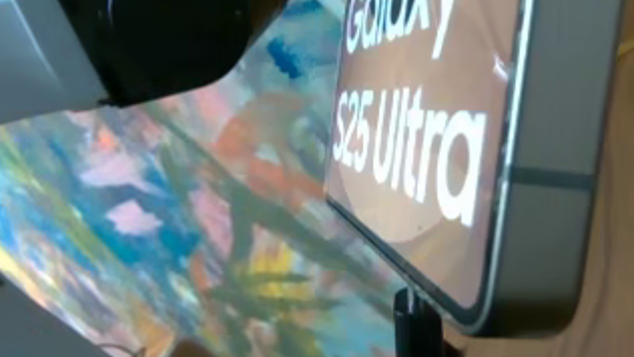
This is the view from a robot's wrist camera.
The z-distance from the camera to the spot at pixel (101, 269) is 1665 millimetres.
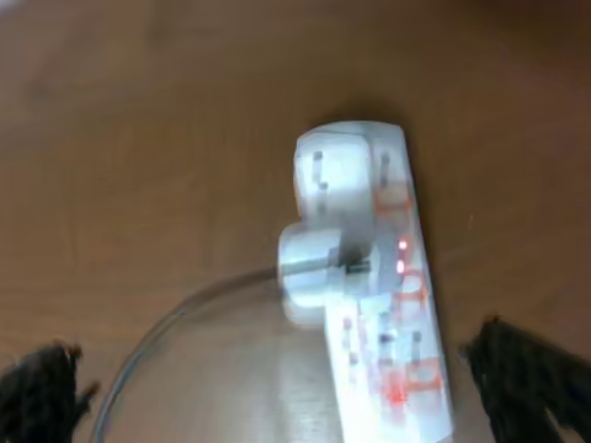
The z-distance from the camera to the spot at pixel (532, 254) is 251 millimetres.
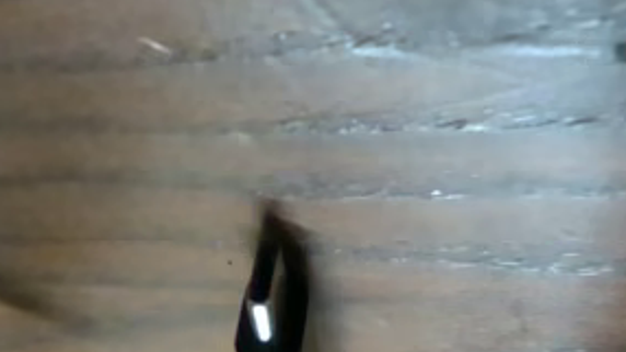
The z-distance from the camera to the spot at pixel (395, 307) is 80 millimetres.
